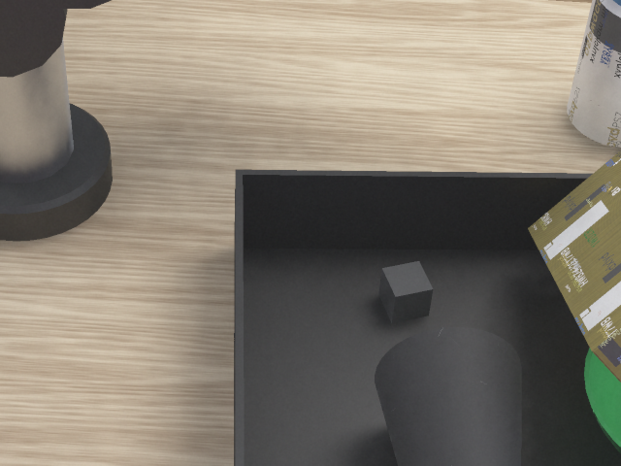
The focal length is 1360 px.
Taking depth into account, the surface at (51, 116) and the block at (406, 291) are 27 centimeters apart.
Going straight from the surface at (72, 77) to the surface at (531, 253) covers 40 centimeters.
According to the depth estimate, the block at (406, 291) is 92 centimeters from the camera.
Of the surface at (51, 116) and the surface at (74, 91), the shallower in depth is the surface at (51, 116).
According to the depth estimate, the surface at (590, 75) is 104 centimeters from the camera.
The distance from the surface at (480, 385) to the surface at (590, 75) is 35 centimeters.
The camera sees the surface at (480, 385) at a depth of 79 centimeters.
